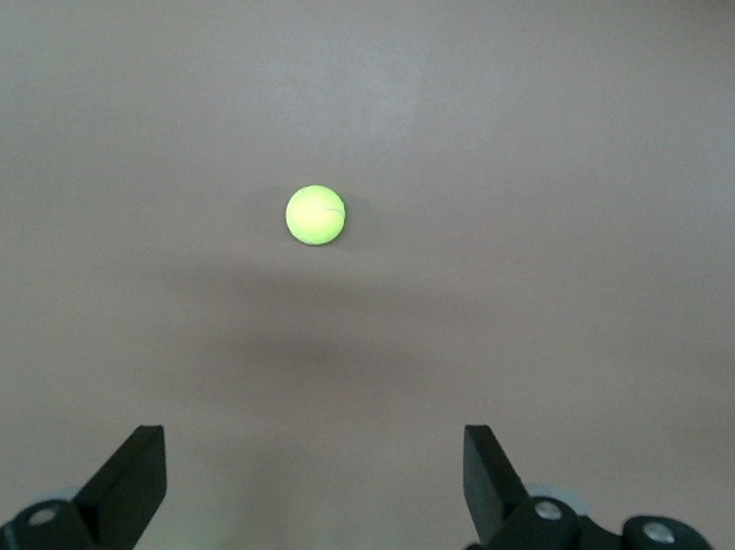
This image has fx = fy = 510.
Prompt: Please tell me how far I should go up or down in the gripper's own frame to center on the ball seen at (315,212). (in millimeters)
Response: up by 61 millimetres

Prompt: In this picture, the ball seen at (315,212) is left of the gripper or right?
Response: left

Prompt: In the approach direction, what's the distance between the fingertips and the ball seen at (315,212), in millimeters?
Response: 387 millimetres

